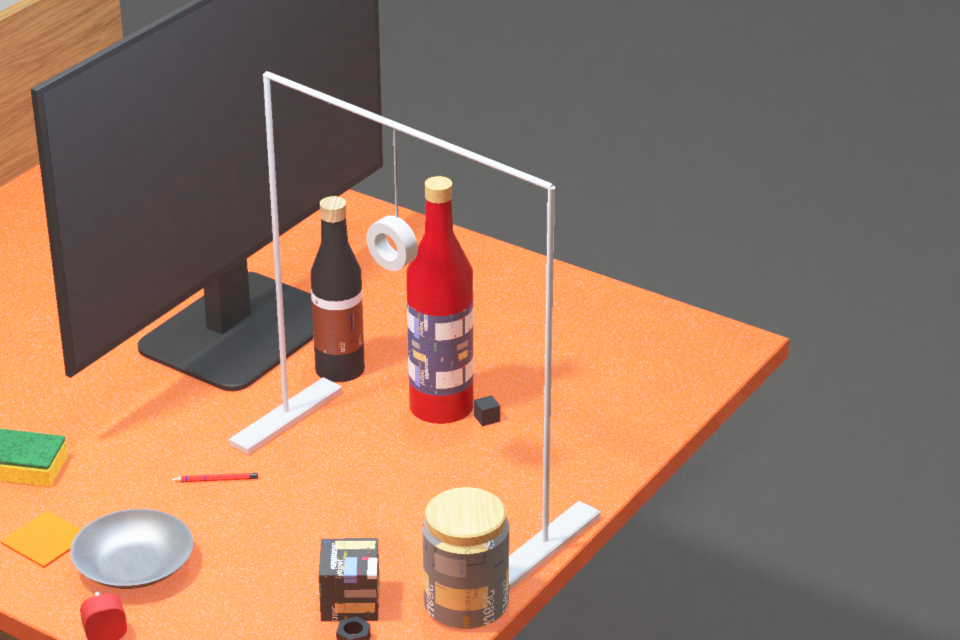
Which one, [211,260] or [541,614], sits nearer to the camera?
[211,260]

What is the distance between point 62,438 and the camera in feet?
8.562

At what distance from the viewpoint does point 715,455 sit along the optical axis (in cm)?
390.6

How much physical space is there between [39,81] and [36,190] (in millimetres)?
150

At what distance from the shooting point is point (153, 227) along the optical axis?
2.627 meters

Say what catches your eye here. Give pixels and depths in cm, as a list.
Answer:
- block (487, 410): 267.0 cm
- plug (103, 617): 234.4 cm

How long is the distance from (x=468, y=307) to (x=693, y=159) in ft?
7.277

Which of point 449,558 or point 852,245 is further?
point 852,245

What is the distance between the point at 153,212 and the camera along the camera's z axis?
261.8 centimetres

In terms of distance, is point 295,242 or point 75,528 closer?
point 75,528

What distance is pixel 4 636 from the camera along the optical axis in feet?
11.377

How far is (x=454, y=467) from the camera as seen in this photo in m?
2.614

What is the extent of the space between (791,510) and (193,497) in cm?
147.3

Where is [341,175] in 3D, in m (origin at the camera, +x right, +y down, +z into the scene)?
(-0.175, -0.183, 2.916)

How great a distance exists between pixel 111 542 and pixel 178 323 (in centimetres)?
42.8

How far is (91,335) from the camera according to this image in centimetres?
259.4

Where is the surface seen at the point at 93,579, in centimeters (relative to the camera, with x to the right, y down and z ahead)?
(-40.4, 27.1, 240.7)

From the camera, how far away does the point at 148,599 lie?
7.944ft
